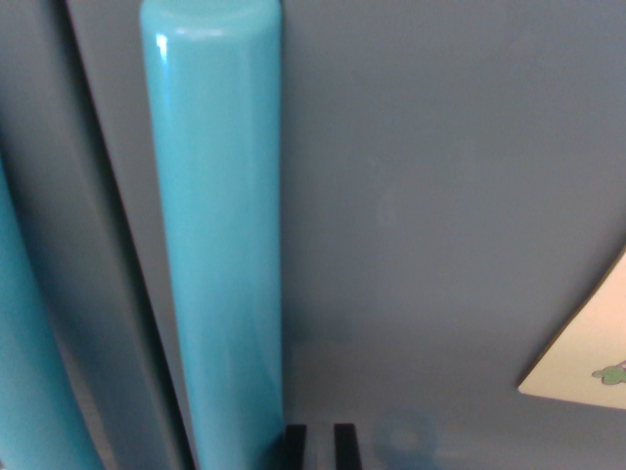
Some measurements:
<question>Distance of the cream card from the lens (millimeters)? Write "missing" for anything that's not in the picture.</question>
<answer>141</answer>
<question>camera to pixel column 153, row 164 distance pls
Give it in millimeters.</question>
<answer>114</answer>
<question>Locate any grey flat fridge door panel and estimate the distance from the camera (millimeters). Write "missing" for anything that's not in the picture.</question>
<answer>column 440, row 196, 114 mm</answer>
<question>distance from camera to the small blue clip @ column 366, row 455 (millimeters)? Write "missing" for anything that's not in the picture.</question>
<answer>missing</answer>
<question>Estimate the camera's range to pixel column 222, row 202. Give it in millimeters.</question>
<answer>98</answer>
